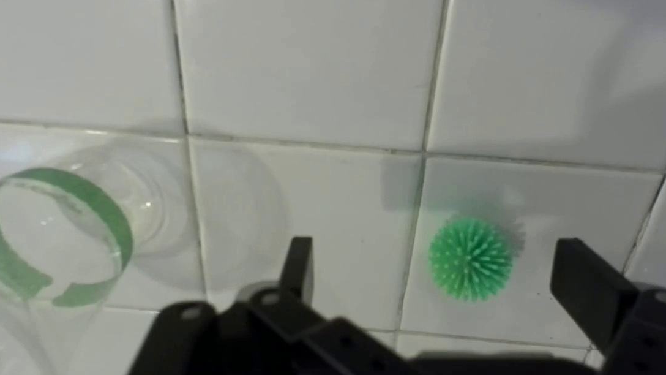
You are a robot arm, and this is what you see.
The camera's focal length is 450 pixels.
The spiky green ball located at column 471, row 260 appears at a camera distance of 21.2 centimetres.
The scene depth at the tiled bench located at column 312, row 59 is 19.5 centimetres.
The camera is separated from the spot at pixel column 3, row 310 by 28.2 centimetres.
Relative to the camera, the spot at pixel column 154, row 286 sits at a depth of 26.1 centimetres.
Looking through the camera, the spot at pixel column 605, row 153 is about 19.9 centimetres away.
Depth-wise, the spot at pixel column 191, row 282 exceeds the spot at pixel column 452, row 50 by 7.0 centimetres.
The distance from the camera to the spot at pixel column 100, row 152 is 22.5 centimetres.
